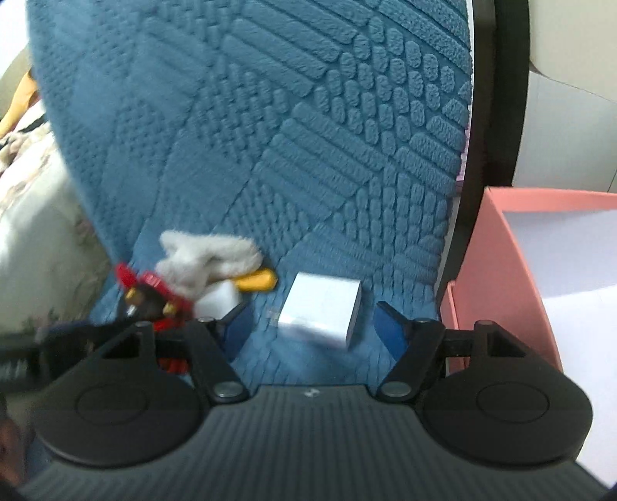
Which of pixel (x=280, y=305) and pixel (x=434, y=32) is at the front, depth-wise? pixel (x=434, y=32)
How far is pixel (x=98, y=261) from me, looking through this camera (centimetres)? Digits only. 28.2
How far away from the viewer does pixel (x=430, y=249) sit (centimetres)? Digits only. 20.0
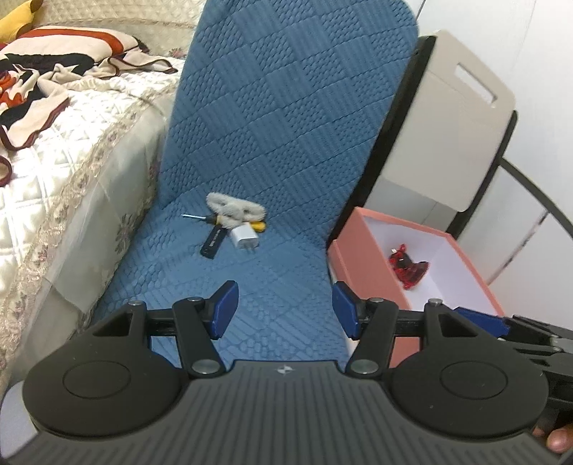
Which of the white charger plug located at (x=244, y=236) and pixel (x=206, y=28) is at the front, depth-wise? pixel (x=206, y=28)
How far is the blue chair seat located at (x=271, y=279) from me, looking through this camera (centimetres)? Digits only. 45.6
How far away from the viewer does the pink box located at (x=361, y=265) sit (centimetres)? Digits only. 45.1
